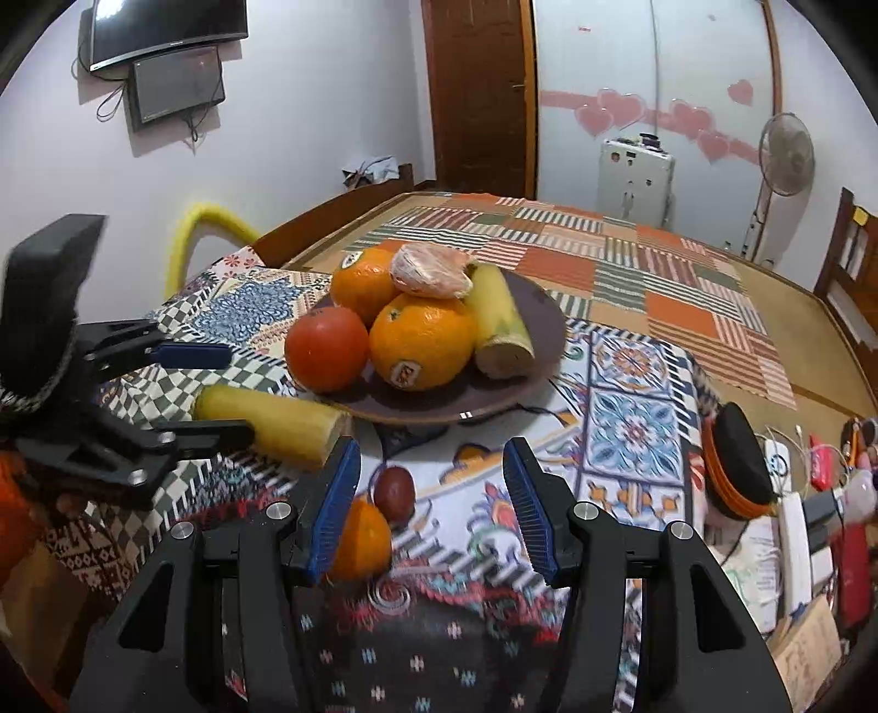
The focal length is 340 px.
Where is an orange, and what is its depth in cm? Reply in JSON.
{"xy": [422, 340], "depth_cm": 17.1}
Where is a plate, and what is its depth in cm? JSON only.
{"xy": [471, 394], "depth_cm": 19.2}
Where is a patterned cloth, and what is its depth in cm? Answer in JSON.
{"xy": [647, 281], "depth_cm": 67.5}
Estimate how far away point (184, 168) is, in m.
0.891
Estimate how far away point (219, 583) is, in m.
0.060
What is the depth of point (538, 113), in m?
1.474
